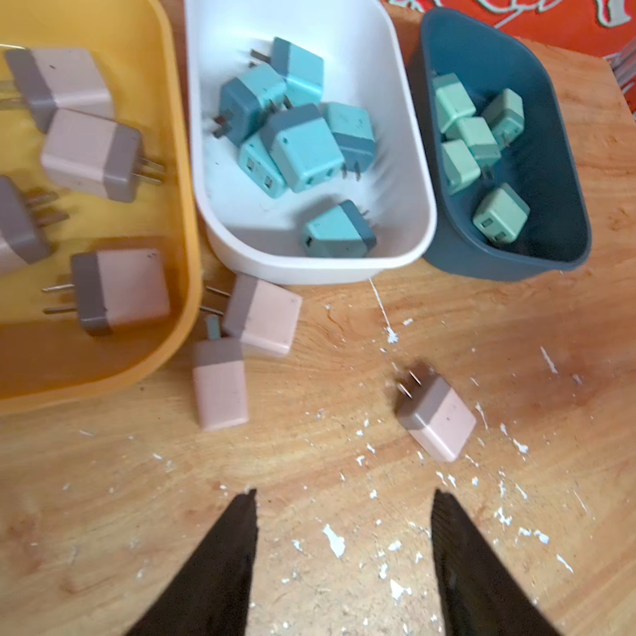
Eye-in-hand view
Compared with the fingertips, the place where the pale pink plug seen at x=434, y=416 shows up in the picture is higher.
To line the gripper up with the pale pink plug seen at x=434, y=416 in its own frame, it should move 7 cm right and 9 cm down.
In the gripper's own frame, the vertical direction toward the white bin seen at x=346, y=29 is up.
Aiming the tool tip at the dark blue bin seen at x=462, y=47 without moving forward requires 13 cm right and 15 cm up.
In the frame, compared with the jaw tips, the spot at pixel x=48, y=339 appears higher.
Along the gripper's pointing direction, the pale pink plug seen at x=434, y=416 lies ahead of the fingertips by 13 cm.
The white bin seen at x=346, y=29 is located 36 cm from the end effector's fingertips.
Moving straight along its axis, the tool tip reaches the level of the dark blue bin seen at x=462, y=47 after 37 cm.
